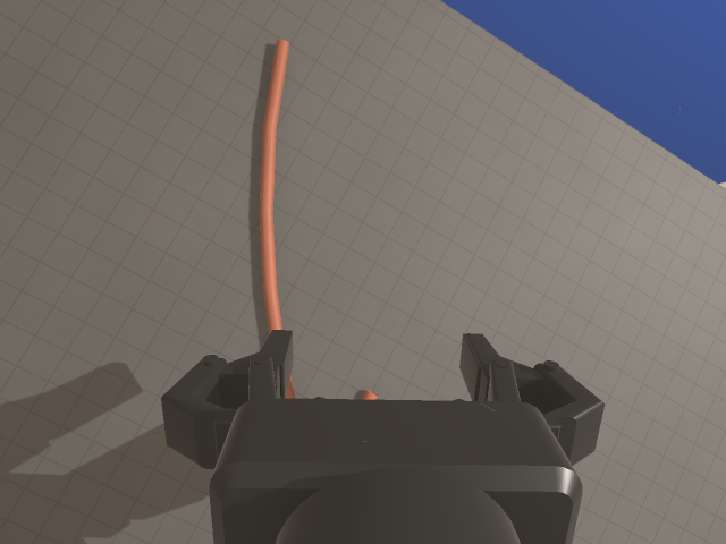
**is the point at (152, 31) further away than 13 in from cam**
No.

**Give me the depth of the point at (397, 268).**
249 mm.

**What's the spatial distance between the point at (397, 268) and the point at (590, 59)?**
672 mm.

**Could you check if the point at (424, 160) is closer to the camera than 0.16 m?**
No.

